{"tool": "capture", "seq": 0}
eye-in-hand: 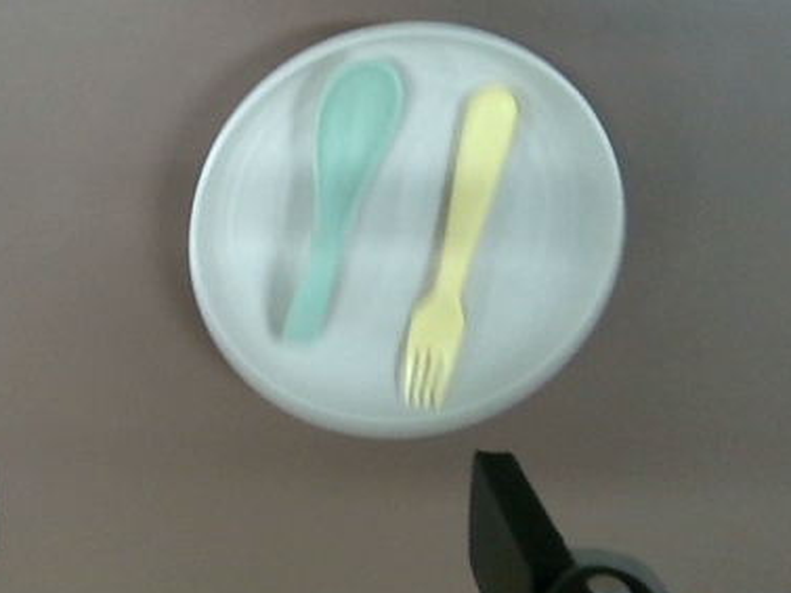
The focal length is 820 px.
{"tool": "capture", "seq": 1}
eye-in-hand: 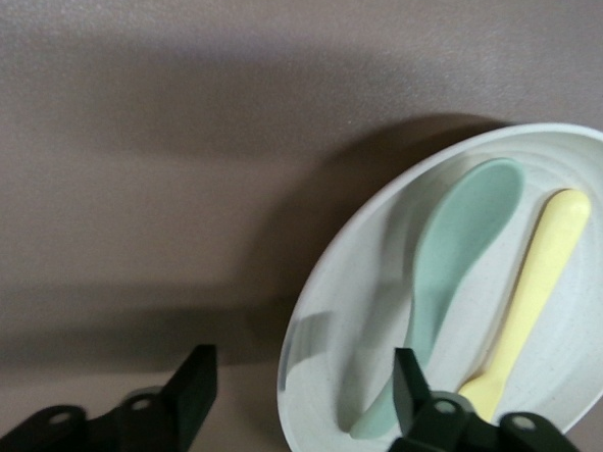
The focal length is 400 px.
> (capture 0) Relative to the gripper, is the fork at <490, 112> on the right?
Yep
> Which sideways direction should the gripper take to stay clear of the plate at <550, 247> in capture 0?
Left
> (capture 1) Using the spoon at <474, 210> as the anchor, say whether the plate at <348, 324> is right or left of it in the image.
Left
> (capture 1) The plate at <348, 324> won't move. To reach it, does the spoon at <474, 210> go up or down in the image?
Down
